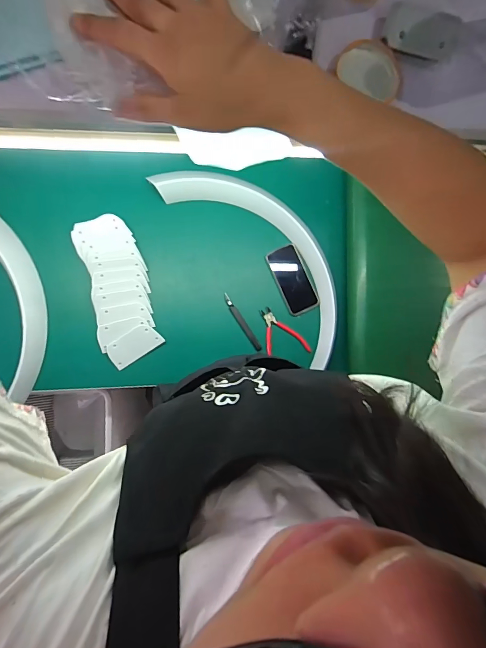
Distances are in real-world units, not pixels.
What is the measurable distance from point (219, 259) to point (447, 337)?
2.007ft

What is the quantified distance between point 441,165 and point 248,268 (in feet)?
1.94

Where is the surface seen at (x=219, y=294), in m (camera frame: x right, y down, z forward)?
(-0.055, -0.071, 0.858)

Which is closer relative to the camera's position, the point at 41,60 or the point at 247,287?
the point at 41,60

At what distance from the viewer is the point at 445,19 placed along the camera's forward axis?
1.022 feet

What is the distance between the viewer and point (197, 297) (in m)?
0.86

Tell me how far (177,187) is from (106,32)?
54.0 centimetres

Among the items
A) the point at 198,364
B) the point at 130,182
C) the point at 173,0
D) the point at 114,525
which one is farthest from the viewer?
the point at 198,364

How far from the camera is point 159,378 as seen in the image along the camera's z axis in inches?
34.39

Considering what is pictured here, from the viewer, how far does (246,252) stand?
0.85 metres

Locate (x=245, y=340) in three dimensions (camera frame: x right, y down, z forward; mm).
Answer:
(6, 40, 865)

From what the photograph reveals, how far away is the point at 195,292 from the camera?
859 mm

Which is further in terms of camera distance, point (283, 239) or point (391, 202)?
point (283, 239)

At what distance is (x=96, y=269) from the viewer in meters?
0.80

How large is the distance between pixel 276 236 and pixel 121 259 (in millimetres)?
359

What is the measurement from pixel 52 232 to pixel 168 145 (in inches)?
23.79

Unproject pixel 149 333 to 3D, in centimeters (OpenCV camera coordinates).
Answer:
(-21.3, 2.1, 81.6)

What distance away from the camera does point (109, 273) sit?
2.621 feet

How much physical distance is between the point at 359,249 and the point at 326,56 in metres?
0.56

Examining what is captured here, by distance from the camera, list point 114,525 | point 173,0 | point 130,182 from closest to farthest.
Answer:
point 114,525 < point 173,0 < point 130,182

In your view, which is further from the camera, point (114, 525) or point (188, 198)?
point (188, 198)

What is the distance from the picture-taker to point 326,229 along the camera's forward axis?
2.906 ft

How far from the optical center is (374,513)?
0.21 m
